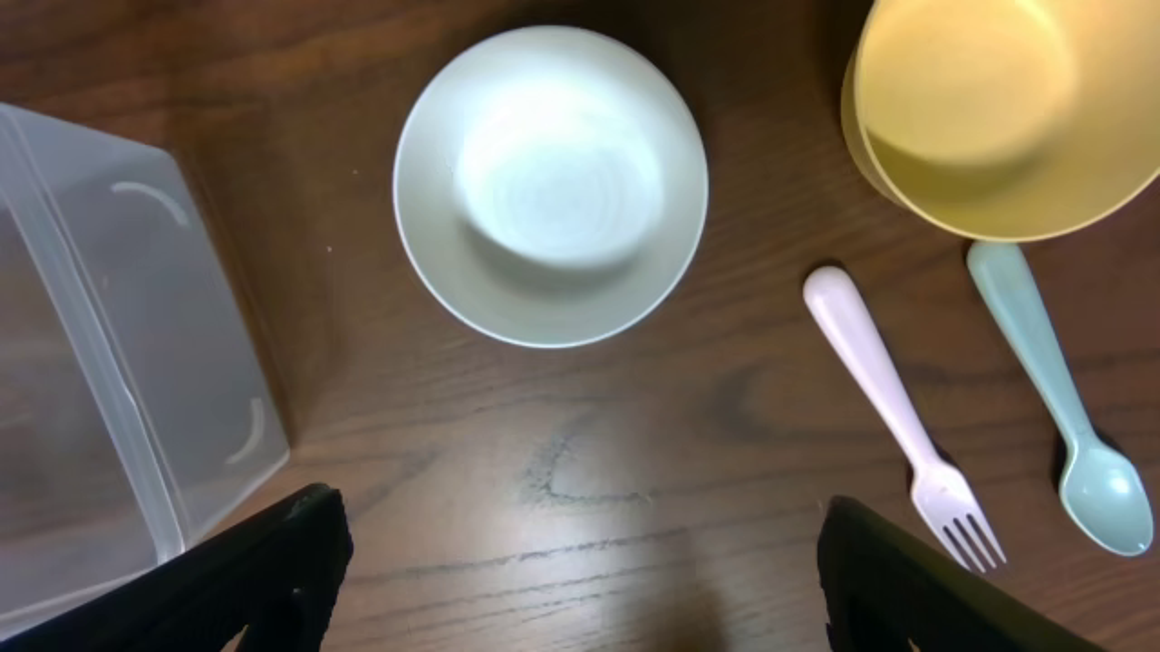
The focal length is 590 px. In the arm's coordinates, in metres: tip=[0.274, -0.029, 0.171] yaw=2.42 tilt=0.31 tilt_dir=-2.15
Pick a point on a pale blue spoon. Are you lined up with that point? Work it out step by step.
Pale blue spoon: pixel (1101, 488)
Where the gripper would land: (594, 350)
Gap right in the image: about 0.235 m
Gap up in the image: about -0.060 m
Image right, in the arm's axes = (cos(yaw), sin(yaw)) = (cos(2.42), sin(2.42)) = (-0.751, 0.661)
Image up, in the arm's axes = (-sin(yaw), cos(yaw)) = (-0.661, -0.751)
Move = gap right * image right + gap up * image up = 0.235 * (-0.751, 0.661) + (-0.060) * (-0.661, -0.751) = (-0.137, 0.200) m
New position = tip + move = (0.274, -0.029) + (-0.137, 0.200) = (0.137, 0.171) m
Distance to move = sqrt((-0.137)^2 + 0.200^2) = 0.242 m
Lined up (within 0.02 m)? 0.242 >= 0.02, so no
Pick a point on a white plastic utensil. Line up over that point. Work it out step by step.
White plastic utensil: pixel (948, 508)
Where the gripper would land: (594, 350)
Gap right in the image: about 0.169 m
Gap up in the image: about -0.072 m
Image right, in the arm's axes = (cos(yaw), sin(yaw)) = (cos(2.42), sin(2.42)) = (-0.751, 0.661)
Image up, in the arm's axes = (-sin(yaw), cos(yaw)) = (-0.661, -0.751)
Move = gap right * image right + gap up * image up = 0.169 * (-0.751, 0.661) + (-0.072) * (-0.661, -0.751) = (-0.079, 0.166) m
New position = tip + move = (0.274, -0.029) + (-0.079, 0.166) = (0.195, 0.137) m
Distance to move = sqrt((-0.079)^2 + 0.166^2) = 0.184 m
Lined up before the move (within 0.02 m)? 0.184 >= 0.02, so no
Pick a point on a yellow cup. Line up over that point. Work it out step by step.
Yellow cup: pixel (1001, 89)
Where the gripper would land: (594, 350)
Gap right in the image: about 0.172 m
Gap up in the image: about 0.117 m
Image right, in the arm's axes = (cos(yaw), sin(yaw)) = (cos(2.42), sin(2.42)) = (-0.751, 0.661)
Image up, in the arm's axes = (-sin(yaw), cos(yaw)) = (-0.661, -0.751)
Move = gap right * image right + gap up * image up = 0.172 * (-0.751, 0.661) + 0.117 * (-0.661, -0.751) = (-0.207, 0.026) m
New position = tip + move = (0.274, -0.029) + (-0.207, 0.026) = (0.067, -0.003) m
Distance to move = sqrt((-0.207)^2 + 0.026^2) = 0.209 m
Lined up before the move (within 0.02 m)? 0.209 >= 0.02, so no
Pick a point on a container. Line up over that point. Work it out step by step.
Container: pixel (142, 441)
Where the gripper would land: (594, 350)
Gap right in the image: about -0.146 m
Gap up in the image: about -0.017 m
Image right, in the arm's axes = (cos(yaw), sin(yaw)) = (cos(2.42), sin(2.42)) = (-0.751, 0.661)
Image up, in the arm's axes = (-sin(yaw), cos(yaw)) = (-0.661, -0.751)
Move = gap right * image right + gap up * image up = -0.146 * (-0.751, 0.661) + (-0.017) * (-0.661, -0.751) = (0.121, -0.084) m
New position = tip + move = (0.274, -0.029) + (0.121, -0.084) = (0.395, -0.113) m
Distance to move = sqrt(0.121^2 + (-0.084)^2) = 0.147 m
Lined up before the move (within 0.02 m)? 0.147 >= 0.02, so no
